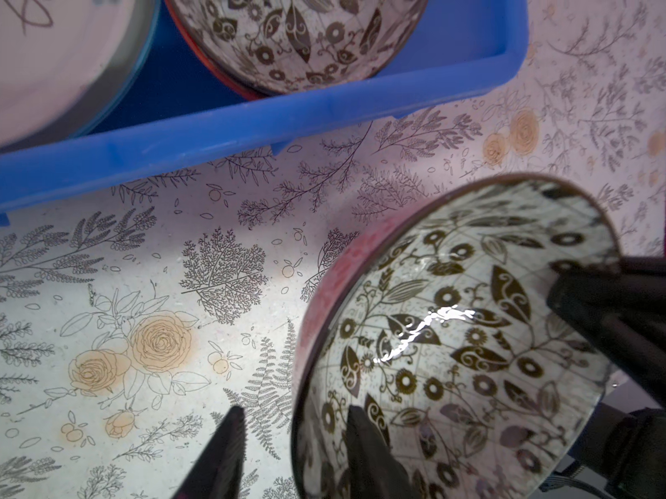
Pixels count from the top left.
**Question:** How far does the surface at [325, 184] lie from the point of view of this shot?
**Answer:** About 215 mm.

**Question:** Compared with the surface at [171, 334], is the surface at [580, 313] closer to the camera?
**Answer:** Yes.

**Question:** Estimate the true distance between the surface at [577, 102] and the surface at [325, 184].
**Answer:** About 290 mm.

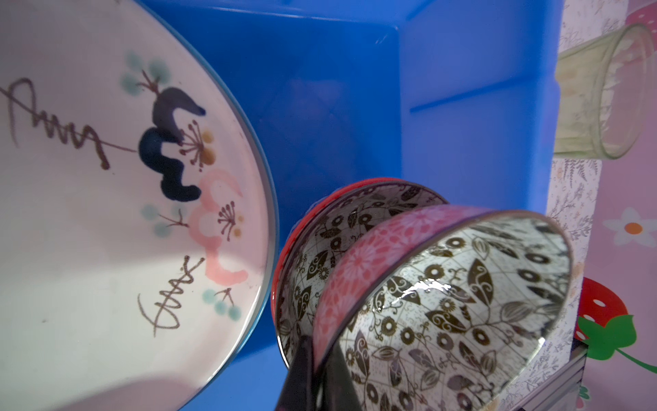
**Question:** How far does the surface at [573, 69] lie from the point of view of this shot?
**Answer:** About 160 mm.

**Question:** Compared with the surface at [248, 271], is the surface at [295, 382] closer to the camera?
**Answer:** Yes.

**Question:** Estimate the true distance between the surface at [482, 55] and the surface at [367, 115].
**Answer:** About 76 mm.

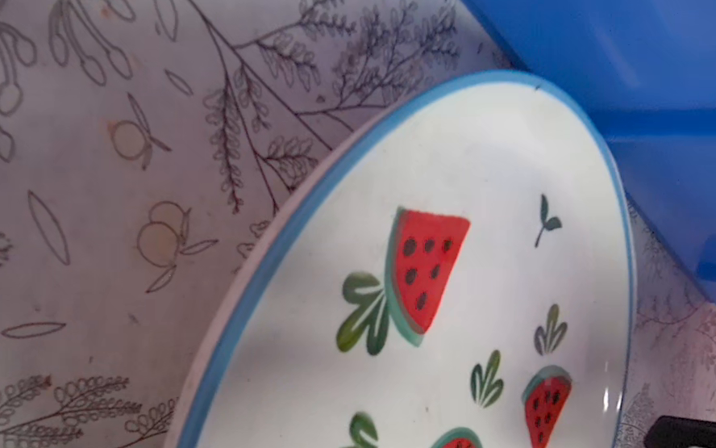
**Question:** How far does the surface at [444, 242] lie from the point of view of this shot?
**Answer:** About 150 mm.

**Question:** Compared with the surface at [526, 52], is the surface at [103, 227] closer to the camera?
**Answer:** Yes.

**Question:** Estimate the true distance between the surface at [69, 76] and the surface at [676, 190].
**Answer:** About 223 mm.

